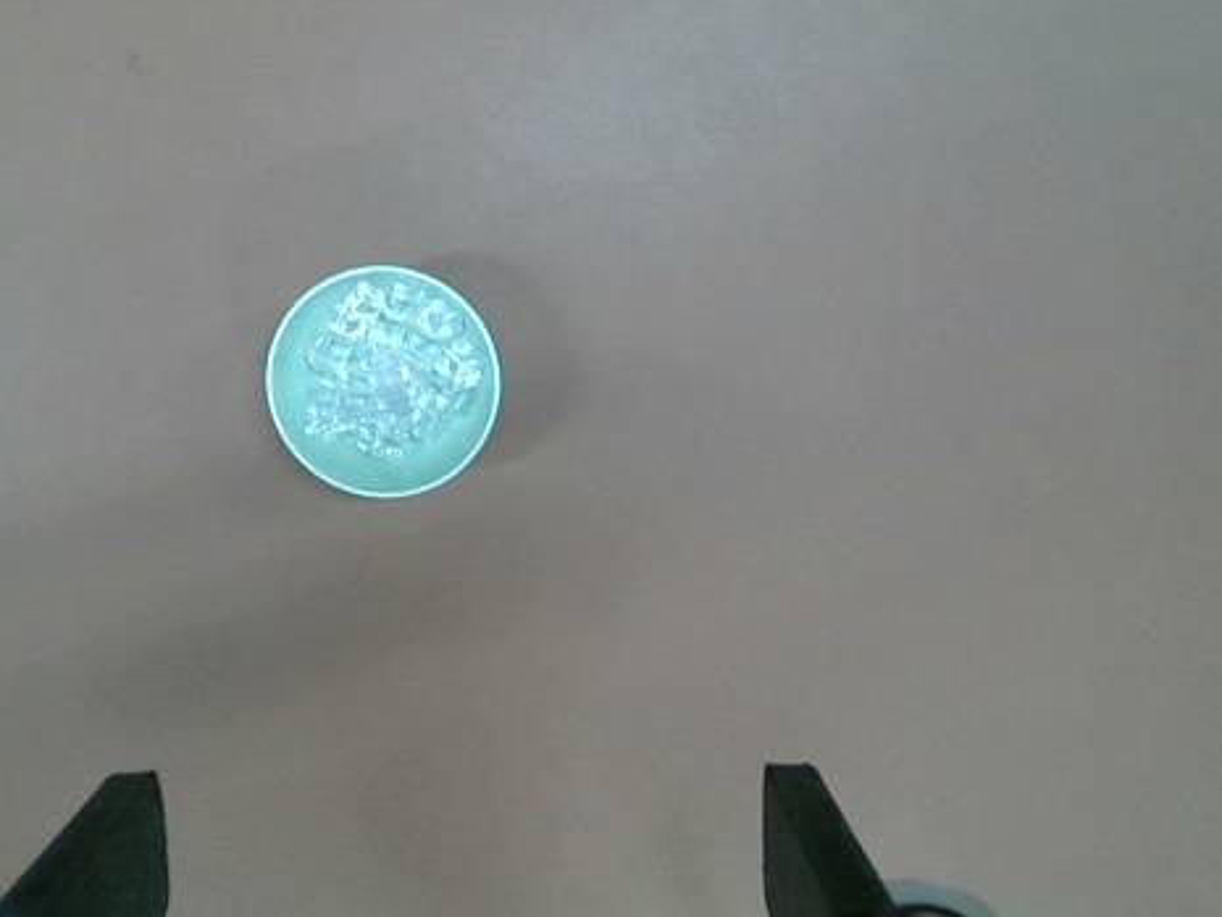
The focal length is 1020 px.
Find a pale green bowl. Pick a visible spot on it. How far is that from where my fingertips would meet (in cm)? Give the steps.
Where the fingertips would meet: at (464, 787), depth ≈ 16.4 cm
Pale green bowl: at (342, 466), depth ≈ 61.1 cm
Ahead = object depth - fingertip depth = 61.1 - 16.4 = 44.7 cm
Right of the fingertips ≈ -10.2 cm
Down from the fingertips ≈ -3.0 cm
Total distance = √(ahead² + right² + down²) = √(44.7² + (-10.2)² + (-3.0)²) = 45.9 cm
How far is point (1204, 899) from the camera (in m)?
0.70
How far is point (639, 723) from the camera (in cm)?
67.5
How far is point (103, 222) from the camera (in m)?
0.62
